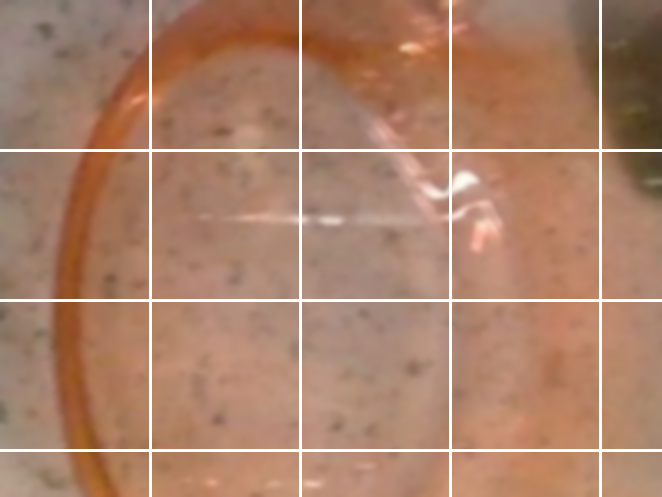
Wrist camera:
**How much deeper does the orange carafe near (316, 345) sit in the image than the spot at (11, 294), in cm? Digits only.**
4.2

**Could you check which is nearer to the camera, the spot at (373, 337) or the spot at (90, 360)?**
spot at (90, 360)

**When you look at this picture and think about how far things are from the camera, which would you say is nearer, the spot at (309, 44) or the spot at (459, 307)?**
spot at (309, 44)

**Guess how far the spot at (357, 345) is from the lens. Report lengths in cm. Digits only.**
17.3

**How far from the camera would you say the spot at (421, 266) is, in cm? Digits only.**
18.8

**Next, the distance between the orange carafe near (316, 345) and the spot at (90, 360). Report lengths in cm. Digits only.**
4.5

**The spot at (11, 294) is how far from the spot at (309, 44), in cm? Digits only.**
7.0

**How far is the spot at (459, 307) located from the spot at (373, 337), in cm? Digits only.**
2.7

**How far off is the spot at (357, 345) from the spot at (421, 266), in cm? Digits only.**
2.4

